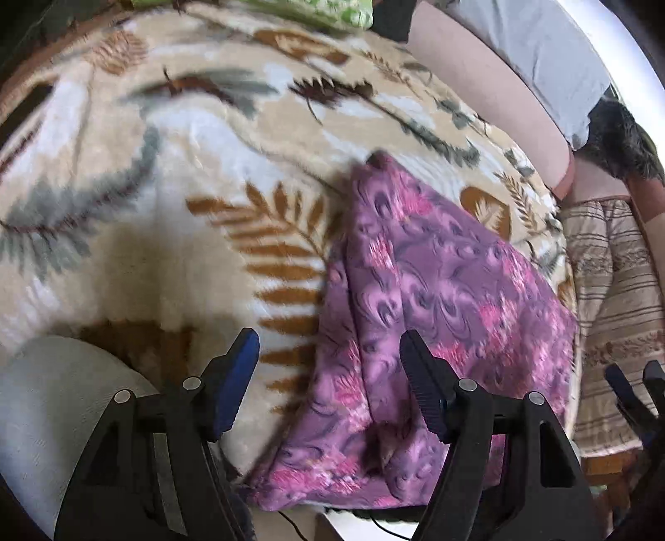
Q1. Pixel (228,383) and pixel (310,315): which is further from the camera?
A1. Looks like pixel (310,315).

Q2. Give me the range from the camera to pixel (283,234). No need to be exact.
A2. Around 16 cm.

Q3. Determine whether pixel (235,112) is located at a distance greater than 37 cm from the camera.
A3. no

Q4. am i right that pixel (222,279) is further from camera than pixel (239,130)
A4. no

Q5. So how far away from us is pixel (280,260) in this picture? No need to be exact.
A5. The camera is 16 cm from pixel (280,260).

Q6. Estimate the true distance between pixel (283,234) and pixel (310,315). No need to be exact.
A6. 5 cm

